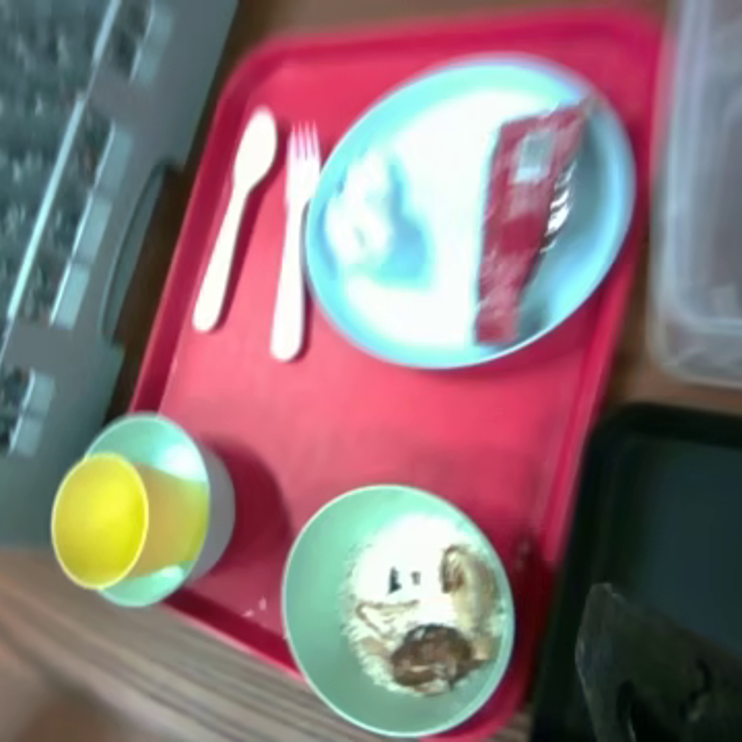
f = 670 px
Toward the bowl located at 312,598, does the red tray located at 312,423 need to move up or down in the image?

down

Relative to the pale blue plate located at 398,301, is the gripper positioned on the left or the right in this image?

left

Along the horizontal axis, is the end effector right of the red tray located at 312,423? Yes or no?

no

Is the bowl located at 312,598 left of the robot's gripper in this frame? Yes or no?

no

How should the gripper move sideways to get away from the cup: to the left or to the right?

right

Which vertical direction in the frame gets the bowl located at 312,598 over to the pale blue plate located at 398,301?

up

